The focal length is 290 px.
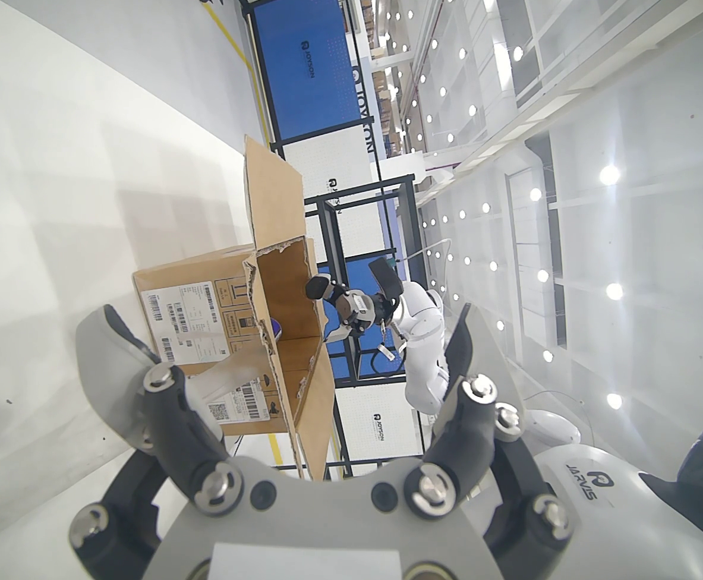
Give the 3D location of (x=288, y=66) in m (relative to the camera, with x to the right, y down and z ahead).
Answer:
(-0.674, -2.422, 2.984)

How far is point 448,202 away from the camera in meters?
6.31

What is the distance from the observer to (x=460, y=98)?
15.800 ft

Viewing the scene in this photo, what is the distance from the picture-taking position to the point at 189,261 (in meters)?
0.34

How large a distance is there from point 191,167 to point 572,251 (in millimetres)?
4935

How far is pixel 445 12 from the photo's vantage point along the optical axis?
4200mm

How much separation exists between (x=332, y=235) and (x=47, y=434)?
109.5 cm

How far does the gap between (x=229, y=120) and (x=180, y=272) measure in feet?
7.99

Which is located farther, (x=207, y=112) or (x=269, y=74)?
(x=269, y=74)

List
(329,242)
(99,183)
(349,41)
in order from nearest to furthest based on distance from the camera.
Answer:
(99,183), (329,242), (349,41)

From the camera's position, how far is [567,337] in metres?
4.39

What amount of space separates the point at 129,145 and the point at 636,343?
4.90 metres

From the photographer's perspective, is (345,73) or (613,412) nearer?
(345,73)

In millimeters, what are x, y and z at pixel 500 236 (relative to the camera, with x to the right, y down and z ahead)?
(2607, -934, 5193)

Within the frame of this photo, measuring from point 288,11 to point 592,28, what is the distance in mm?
3261

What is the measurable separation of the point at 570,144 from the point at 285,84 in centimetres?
372.1

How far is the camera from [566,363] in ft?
14.44

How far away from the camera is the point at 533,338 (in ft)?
16.27

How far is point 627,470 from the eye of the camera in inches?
17.10

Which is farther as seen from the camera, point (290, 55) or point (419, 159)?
point (419, 159)

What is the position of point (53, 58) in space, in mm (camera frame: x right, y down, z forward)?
(-306, -242, 239)

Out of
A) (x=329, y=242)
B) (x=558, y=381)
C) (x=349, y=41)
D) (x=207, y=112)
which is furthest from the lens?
(x=558, y=381)

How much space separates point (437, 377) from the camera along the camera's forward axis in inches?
24.78
